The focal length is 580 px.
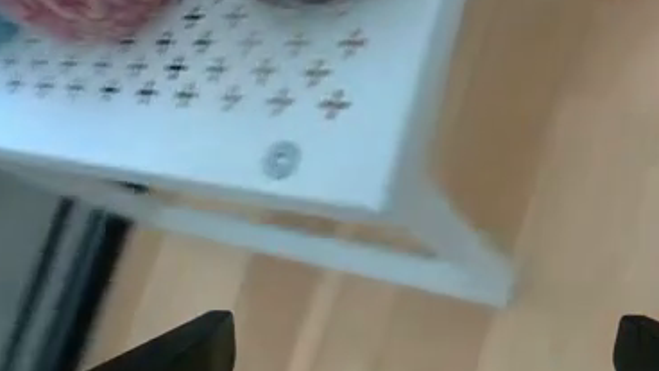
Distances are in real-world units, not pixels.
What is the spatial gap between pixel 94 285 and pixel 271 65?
283 mm

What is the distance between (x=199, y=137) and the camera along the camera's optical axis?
15.9cm

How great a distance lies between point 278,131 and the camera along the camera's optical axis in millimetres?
146

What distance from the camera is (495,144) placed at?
11.17 inches

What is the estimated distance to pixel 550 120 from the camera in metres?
0.27

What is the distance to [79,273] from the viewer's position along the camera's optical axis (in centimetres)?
38.8

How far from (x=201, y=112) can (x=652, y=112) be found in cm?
20.0

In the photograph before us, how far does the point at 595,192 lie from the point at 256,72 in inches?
6.74

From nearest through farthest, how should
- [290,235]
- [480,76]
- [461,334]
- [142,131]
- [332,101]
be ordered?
[332,101], [142,131], [461,334], [480,76], [290,235]

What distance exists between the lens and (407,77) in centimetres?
13.5

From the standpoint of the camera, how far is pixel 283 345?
1.009 ft

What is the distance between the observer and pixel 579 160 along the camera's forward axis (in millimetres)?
261

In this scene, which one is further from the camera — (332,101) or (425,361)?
(425,361)

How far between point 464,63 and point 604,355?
160mm

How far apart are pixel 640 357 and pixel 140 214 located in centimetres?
32.2

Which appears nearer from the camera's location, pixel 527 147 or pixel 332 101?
pixel 332 101

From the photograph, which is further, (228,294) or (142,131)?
(228,294)

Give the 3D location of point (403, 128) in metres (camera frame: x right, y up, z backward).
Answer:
(0.017, 0.013, -0.131)

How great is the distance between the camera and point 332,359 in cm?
29.1

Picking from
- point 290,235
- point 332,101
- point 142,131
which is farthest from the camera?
point 290,235

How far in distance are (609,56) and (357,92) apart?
184 millimetres

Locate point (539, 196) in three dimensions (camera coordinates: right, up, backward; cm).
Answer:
(9.8, -0.5, -26.5)

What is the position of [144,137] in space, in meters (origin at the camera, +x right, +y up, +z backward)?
(-0.052, 0.013, -0.170)
